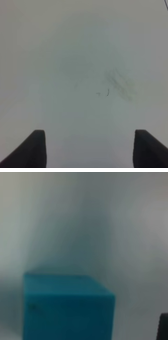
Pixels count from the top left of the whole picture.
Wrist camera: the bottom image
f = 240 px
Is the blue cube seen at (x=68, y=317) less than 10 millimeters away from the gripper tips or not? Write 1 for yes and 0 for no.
0
